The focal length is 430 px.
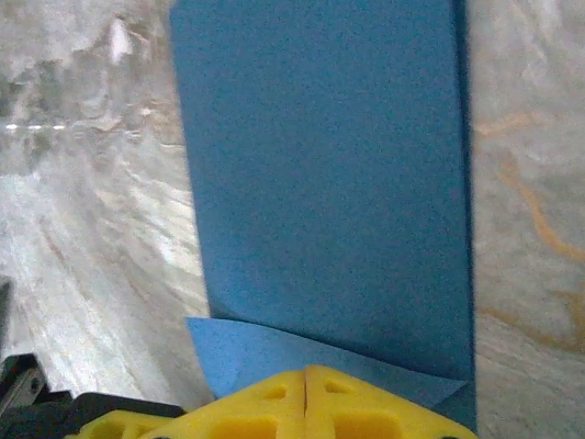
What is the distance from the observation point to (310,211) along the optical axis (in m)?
0.100

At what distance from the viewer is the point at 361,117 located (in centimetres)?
8.8

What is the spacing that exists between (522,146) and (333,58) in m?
0.043

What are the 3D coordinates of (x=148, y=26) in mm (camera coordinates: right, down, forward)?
(-54, -73, 163)

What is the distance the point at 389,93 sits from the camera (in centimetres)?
8.5

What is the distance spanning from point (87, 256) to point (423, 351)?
23.6cm

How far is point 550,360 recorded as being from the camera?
0.071 m

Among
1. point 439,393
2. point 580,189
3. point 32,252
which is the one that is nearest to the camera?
point 580,189

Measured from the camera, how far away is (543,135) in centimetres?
6.7

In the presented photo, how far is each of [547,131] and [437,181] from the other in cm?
2.0

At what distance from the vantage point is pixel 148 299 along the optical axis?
200mm

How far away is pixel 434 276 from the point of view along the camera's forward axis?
0.264ft

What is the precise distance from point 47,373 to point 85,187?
0.899 feet

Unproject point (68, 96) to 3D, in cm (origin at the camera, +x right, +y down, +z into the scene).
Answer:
(-12.8, -7.1, 24.8)

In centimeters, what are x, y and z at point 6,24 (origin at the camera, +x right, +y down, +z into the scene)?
(-22.6, -15.4, 34.3)

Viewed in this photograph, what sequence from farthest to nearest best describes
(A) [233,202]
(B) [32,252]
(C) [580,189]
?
(B) [32,252] > (A) [233,202] > (C) [580,189]

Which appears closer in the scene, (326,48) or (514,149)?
(514,149)

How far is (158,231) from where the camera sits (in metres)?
0.181

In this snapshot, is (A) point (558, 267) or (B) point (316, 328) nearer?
(A) point (558, 267)

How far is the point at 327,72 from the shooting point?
93mm

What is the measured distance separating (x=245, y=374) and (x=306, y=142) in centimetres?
7.5

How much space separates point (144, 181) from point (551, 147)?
15.8cm

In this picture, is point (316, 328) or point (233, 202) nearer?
point (316, 328)
